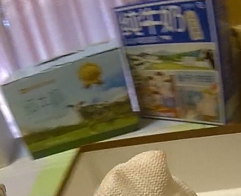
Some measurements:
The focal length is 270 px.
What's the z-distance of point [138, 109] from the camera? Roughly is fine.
about 672 mm

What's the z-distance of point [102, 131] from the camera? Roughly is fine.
about 622 mm

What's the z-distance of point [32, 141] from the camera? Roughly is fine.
about 615 mm

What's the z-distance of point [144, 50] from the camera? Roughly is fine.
about 588 mm

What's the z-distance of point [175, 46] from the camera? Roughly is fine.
about 539 mm

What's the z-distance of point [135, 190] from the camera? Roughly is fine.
about 115 mm

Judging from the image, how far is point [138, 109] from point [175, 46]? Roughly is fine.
about 200 mm

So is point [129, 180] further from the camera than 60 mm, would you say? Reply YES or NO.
YES

